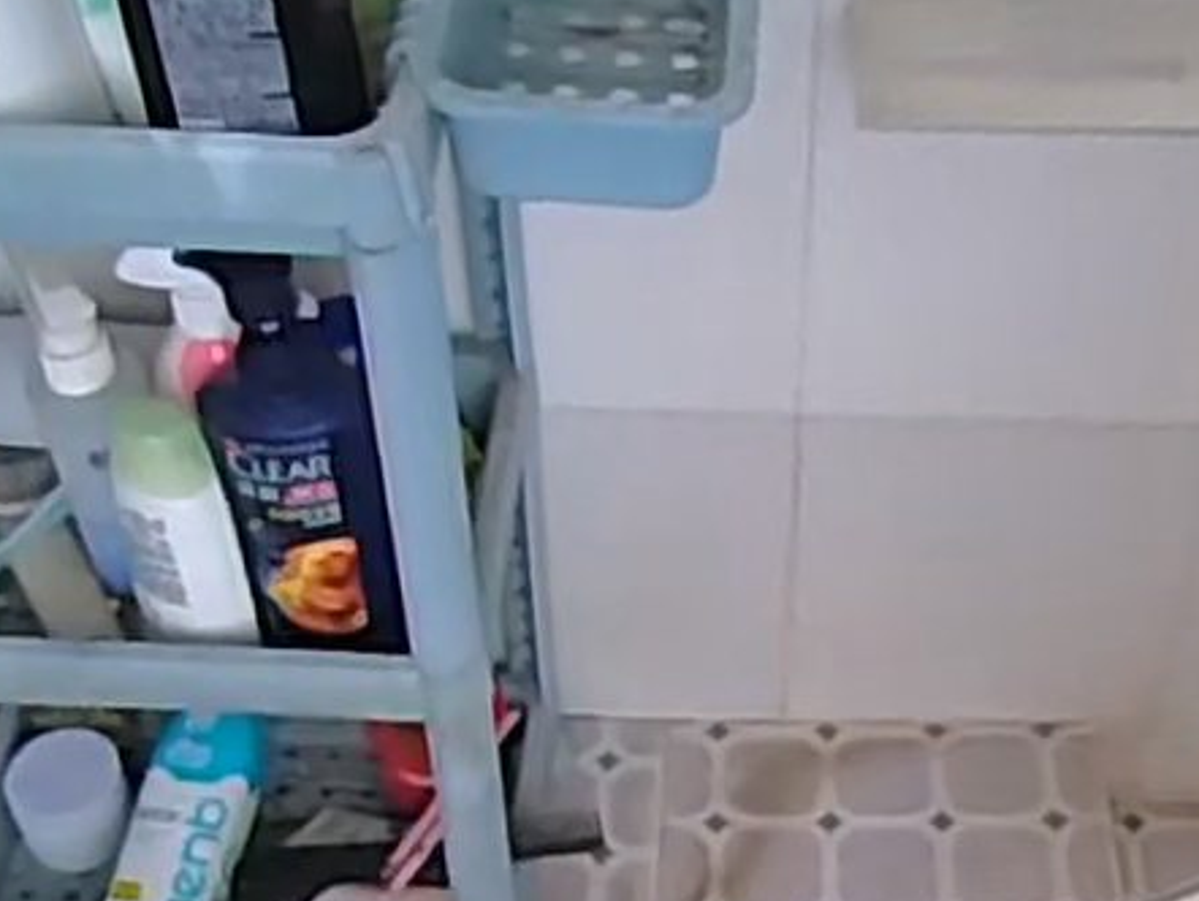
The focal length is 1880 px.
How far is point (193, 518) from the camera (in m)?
0.836
